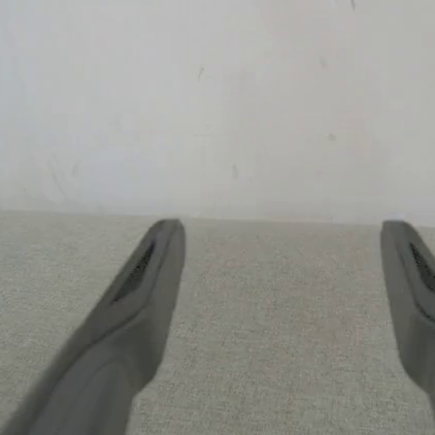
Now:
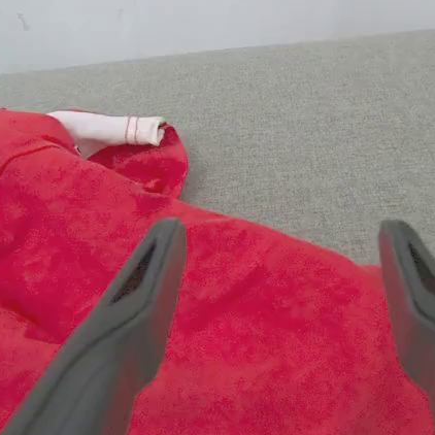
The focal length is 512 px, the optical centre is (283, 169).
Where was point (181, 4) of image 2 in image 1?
[374, 174]
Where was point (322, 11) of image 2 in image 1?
out of view
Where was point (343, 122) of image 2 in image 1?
out of view
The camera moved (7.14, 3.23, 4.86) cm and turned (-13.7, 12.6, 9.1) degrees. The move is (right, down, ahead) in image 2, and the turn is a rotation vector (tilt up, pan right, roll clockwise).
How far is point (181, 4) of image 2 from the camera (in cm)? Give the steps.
In image 1: (374, 174)
Lens distortion: small
Without the rotation = (374, 174) rotated by (13.7, -12.6, -9.1) degrees = (251, 45)
Shift in x = 251 − 181 = 70 px
Pixels from centre = 251 − 283 = -32 px
Depth = (focal length × move right − pixels from centre × move ahead) / shift = (512 × 7.14 − (-32) × 4.86) / 70 = (3655.68 − (-155.52)) / 70 = 3811.2 / 70 = 54.4 cm
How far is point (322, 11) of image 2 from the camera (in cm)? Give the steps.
In image 1: out of view, so can't triangulate
Estimated depth ≈ 56.1 cm
